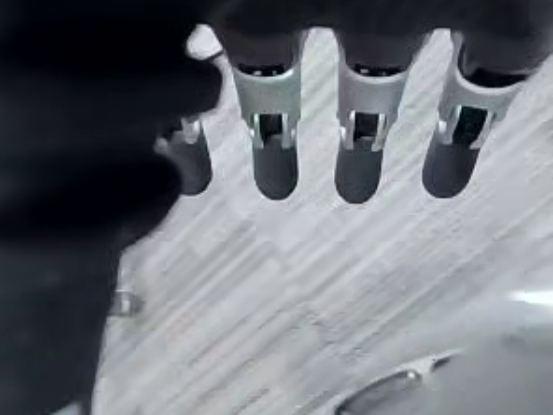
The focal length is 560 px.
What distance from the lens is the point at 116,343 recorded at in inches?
30.93

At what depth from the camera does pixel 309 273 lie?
674mm

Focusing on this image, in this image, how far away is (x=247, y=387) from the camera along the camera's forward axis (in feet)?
2.265

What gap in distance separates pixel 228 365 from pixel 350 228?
0.234 m

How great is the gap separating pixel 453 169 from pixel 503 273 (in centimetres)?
46.3

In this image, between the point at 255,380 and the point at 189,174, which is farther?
the point at 255,380

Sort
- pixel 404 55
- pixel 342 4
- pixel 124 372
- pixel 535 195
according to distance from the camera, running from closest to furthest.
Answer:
pixel 342 4, pixel 404 55, pixel 535 195, pixel 124 372

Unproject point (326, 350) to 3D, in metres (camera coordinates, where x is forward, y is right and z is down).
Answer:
(0.652, 0.059, 0.168)

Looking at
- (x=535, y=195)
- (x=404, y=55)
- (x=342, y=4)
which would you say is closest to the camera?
(x=342, y=4)

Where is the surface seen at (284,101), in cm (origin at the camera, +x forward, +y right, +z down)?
(14.6, 0.2, -2.6)

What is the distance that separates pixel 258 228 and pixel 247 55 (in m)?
0.592

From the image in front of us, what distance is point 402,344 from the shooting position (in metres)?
0.613

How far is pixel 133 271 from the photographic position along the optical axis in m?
0.786

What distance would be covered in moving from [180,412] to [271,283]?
22.1 cm

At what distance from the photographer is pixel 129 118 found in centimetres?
5.6

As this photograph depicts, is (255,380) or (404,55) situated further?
(255,380)

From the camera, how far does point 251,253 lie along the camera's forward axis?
71.2 cm

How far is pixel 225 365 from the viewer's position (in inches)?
27.87

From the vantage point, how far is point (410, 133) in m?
0.643

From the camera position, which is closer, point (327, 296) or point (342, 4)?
point (342, 4)

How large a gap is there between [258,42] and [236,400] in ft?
2.124

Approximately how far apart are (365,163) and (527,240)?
18.19 inches

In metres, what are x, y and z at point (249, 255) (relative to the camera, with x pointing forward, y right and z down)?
(0.713, -0.034, 0.060)
